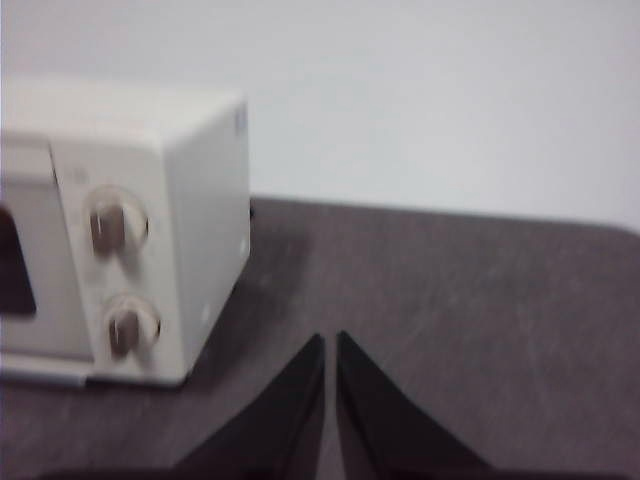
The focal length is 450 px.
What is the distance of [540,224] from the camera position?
29.26 inches

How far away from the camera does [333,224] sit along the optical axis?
67.5 cm

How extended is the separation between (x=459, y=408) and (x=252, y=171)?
508 millimetres

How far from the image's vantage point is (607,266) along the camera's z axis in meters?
0.617

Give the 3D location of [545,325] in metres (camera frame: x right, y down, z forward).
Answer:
(0.228, 0.091, 0.475)

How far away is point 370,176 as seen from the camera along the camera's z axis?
73.3 cm

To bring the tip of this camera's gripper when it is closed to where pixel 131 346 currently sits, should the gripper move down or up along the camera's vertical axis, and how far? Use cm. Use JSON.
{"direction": "down", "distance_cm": 4.0}

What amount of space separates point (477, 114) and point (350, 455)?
667 mm

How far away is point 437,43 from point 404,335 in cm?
43.1

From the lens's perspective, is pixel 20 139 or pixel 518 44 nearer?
pixel 20 139

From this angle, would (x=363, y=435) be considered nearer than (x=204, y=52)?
Yes

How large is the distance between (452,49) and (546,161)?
231 mm

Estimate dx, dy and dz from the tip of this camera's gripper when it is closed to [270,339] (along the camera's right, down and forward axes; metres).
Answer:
(-0.054, 0.064, 0.296)

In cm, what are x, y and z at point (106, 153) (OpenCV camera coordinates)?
(-12.1, -4.7, 24.8)

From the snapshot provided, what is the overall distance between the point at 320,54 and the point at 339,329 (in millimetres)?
416

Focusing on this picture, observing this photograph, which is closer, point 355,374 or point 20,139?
point 355,374

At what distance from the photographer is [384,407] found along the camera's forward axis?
0.268 feet

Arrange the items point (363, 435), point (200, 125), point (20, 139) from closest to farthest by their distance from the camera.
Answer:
point (363, 435)
point (20, 139)
point (200, 125)

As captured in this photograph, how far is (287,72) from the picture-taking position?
66.8 centimetres

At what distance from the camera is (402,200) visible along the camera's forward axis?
2.458ft

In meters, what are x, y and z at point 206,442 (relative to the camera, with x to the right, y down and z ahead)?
(-0.020, 0.033, 0.074)

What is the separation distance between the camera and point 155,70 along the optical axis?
2.221 feet

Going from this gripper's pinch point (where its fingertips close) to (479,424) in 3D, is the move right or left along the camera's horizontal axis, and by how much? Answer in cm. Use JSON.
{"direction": "right", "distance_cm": 11.5}

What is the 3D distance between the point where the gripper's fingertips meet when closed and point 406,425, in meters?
0.049

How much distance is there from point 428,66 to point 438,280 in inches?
12.59

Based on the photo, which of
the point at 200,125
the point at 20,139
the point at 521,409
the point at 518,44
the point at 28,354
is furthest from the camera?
the point at 518,44

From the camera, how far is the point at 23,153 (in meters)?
0.251
